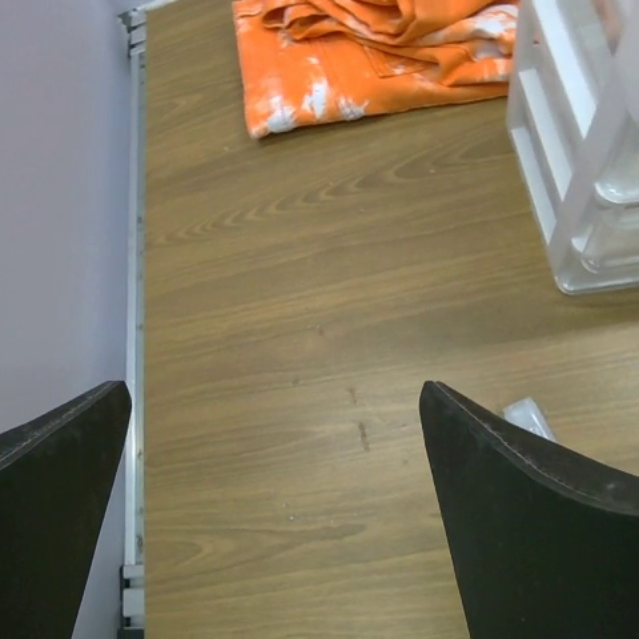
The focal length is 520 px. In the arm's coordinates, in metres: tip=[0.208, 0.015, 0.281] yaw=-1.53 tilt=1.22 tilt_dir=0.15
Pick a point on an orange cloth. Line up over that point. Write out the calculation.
Orange cloth: pixel (322, 60)
Going straight down, the gripper lands at: (393, 461)
Error right in the image ≈ -0.036 m
Error up in the image ≈ 0.367 m
Image right, in the arm's axes = (cos(yaw), sin(yaw)) = (cos(-1.53), sin(-1.53)) = (0.041, -0.999)
Image up, in the arm's axes = (-sin(yaw), cos(yaw)) = (0.999, 0.041)
Move = error right * image right + error up * image up = -0.036 * (0.041, -0.999) + 0.367 * (0.999, 0.041) = (0.365, 0.051) m
Goal = tip + move = (0.208, 0.015) + (0.365, 0.051) = (0.573, 0.066) m
Length of the move = sqrt(0.365^2 + 0.051^2) = 0.369 m
Lined up before the move (within 0.02 m)? 0.369 >= 0.02, so no
